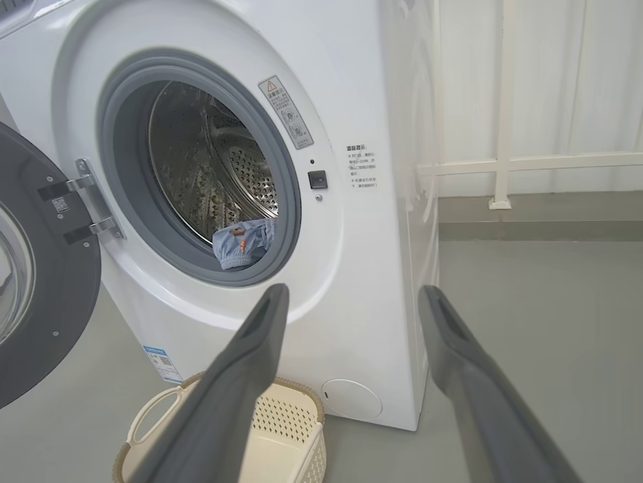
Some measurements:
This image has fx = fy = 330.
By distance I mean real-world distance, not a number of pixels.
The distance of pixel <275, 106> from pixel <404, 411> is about 49.6 centimeters.
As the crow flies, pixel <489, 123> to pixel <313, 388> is 109.0 centimeters.
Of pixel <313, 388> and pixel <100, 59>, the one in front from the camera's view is pixel <100, 59>.
